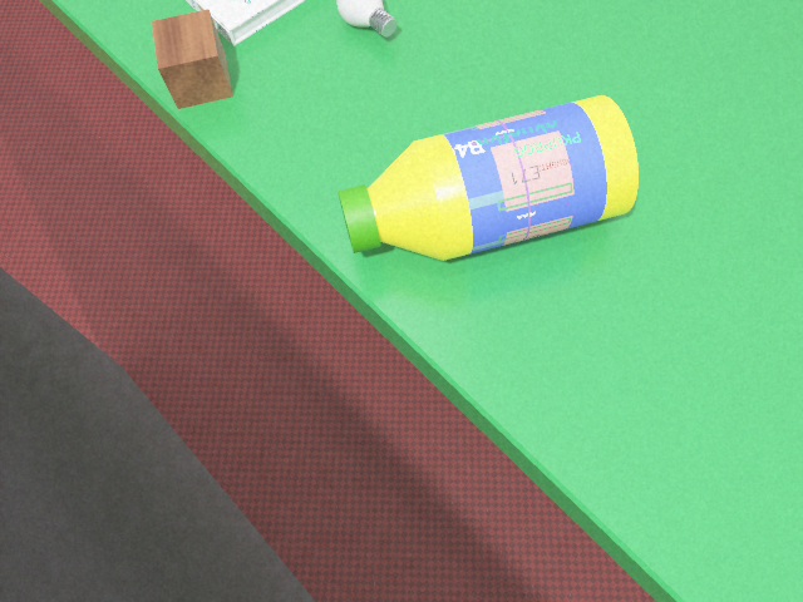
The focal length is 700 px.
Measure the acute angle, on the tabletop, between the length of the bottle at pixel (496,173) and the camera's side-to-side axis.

approximately 15 deg

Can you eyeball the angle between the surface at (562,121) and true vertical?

approximately 76 deg

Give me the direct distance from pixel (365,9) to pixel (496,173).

approximately 157 millimeters

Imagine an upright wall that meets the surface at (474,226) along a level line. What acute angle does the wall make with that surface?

approximately 25 deg

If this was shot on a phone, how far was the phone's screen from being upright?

approximately 65 deg

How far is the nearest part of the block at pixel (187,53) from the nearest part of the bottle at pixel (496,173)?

approximately 111 millimeters

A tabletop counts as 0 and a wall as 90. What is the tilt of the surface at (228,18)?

approximately 1 deg

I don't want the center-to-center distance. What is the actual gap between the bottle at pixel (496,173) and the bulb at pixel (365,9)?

approximately 97 millimeters

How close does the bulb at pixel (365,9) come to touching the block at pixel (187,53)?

approximately 71 millimeters

